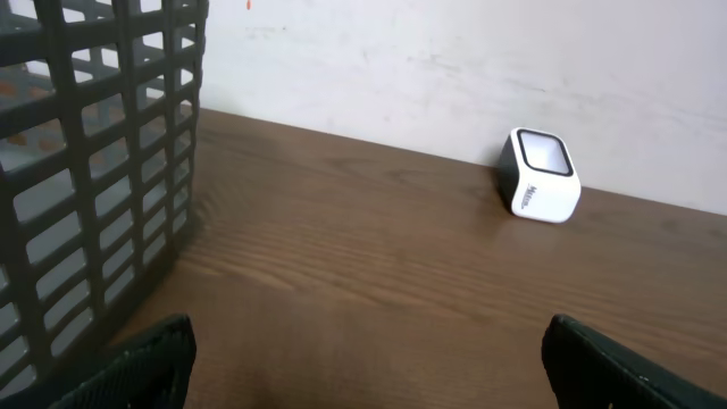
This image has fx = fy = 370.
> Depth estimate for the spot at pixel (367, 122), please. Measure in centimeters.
I'd estimate 60.6 cm.
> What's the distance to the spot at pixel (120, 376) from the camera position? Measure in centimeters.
It's 7.2 cm away.
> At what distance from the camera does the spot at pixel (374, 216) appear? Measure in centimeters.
The camera is 43.8 cm from the spot at pixel (374, 216).
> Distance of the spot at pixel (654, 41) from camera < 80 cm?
Yes.
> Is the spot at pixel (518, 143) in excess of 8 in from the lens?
Yes.
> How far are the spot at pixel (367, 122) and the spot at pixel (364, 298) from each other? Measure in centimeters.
Roughly 35.4 cm in a straight line.
